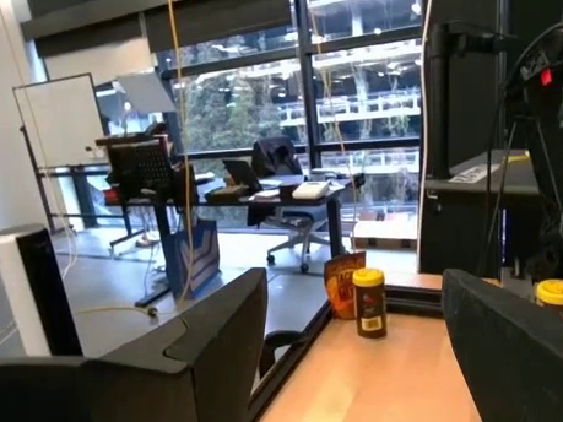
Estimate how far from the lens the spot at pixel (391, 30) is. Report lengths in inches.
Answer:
It's roughly 123 in from the lens.
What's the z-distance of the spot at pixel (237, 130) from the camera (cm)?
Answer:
I'd say 373 cm.
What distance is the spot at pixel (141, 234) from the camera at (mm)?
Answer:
Around 4194 mm.
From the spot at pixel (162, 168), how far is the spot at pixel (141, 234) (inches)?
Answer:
It comes to 81 in.
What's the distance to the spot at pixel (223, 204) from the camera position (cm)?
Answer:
It's about 230 cm away.
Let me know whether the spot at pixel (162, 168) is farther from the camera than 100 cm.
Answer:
yep
